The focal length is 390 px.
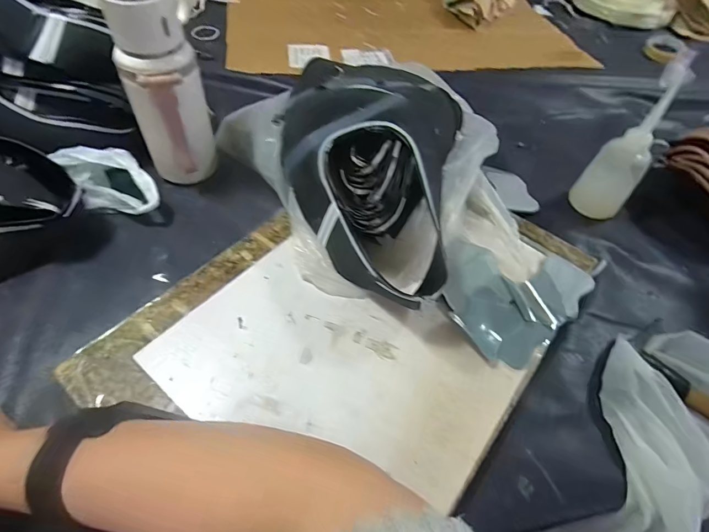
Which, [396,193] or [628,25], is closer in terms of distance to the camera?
[396,193]

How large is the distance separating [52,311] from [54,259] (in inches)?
2.67

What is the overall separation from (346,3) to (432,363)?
0.891m

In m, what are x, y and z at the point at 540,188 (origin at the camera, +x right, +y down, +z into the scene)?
(0.272, -0.113, 0.570)

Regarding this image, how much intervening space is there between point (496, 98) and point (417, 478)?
61.8cm

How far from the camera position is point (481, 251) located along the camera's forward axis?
44.6 centimetres

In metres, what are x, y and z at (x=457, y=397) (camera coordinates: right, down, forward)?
(0.094, 0.121, 0.359)

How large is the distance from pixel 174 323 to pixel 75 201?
17.9 centimetres

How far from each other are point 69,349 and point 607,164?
25.14 inches

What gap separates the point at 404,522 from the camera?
0.162 m

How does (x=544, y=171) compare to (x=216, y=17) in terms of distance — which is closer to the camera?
(x=544, y=171)

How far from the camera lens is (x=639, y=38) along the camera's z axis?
89.9cm

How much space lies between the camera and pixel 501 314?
1.335 ft

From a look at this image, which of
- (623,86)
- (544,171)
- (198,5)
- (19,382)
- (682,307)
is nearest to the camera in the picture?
(19,382)

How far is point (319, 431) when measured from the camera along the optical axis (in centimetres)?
33.6

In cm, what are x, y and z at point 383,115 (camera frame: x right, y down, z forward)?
(3.2, -16.4, 42.6)

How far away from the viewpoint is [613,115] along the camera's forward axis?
67.0 centimetres

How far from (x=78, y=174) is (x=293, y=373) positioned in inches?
13.69

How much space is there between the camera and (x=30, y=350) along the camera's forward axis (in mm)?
365

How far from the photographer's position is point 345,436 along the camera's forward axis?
336 mm

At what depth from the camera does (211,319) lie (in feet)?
1.268

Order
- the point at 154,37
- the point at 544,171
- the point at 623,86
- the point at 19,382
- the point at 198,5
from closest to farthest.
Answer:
the point at 19,382
the point at 154,37
the point at 544,171
the point at 623,86
the point at 198,5
